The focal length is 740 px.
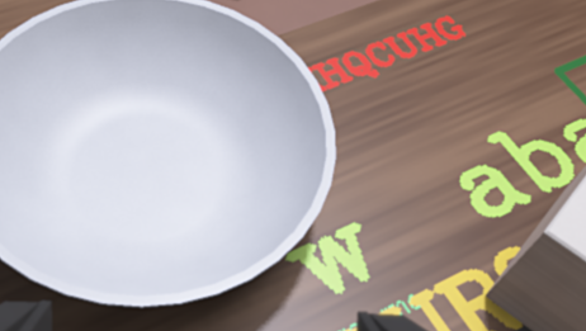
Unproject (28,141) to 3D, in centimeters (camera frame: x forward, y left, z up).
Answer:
(25.7, 9.5, 0.9)

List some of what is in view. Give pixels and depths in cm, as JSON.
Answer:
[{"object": "bowl", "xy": [141, 149], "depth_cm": 27.0}]

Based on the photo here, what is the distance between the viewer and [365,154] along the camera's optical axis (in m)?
0.29

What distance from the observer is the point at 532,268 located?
238 mm

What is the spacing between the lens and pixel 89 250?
24.2 centimetres

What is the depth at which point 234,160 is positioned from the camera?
27.4 cm

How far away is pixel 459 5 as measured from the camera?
345mm

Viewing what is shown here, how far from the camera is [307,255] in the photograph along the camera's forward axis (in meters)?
0.26

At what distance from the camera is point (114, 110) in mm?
278

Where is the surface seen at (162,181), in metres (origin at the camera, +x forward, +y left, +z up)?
(0.263, 0.047, -0.006)

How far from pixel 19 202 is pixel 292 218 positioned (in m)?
0.09

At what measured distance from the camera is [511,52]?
33.3 cm
